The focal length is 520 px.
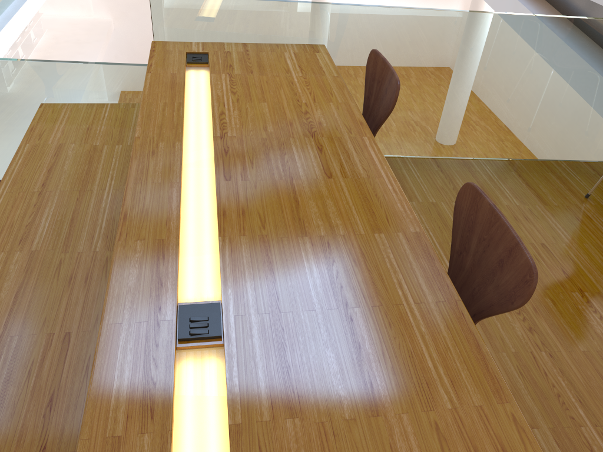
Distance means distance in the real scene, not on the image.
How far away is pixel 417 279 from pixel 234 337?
0.44m

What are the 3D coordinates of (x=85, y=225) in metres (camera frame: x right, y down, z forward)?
(-0.72, 0.00, 1.73)

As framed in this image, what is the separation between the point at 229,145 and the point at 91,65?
3.87 ft

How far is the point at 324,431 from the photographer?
0.88 m

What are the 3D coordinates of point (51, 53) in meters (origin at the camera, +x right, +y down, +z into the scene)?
(-4.91, -3.40, 10.26)

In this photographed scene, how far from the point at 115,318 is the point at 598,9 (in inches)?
176

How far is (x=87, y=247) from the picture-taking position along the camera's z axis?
165cm

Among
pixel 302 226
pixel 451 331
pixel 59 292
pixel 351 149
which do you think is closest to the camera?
pixel 451 331

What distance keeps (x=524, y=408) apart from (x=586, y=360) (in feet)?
1.15

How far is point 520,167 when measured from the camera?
2.84 m

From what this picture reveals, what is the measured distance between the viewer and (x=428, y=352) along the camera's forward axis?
1.03 m

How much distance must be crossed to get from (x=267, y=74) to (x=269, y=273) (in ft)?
3.71

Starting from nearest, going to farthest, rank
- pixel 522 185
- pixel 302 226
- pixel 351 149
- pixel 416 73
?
pixel 302 226 → pixel 351 149 → pixel 416 73 → pixel 522 185

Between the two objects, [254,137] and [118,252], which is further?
[254,137]

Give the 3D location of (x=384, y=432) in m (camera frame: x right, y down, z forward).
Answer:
(0.14, 0.35, 0.88)

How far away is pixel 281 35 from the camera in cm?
237

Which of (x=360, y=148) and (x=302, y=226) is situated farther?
(x=360, y=148)

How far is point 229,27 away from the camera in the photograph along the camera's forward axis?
2.33m

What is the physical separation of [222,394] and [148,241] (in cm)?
44

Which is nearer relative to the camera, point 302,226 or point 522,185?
point 302,226

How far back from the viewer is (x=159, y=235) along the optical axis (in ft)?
4.07

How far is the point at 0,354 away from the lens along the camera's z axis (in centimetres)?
131

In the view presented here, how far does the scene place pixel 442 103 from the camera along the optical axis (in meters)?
2.64
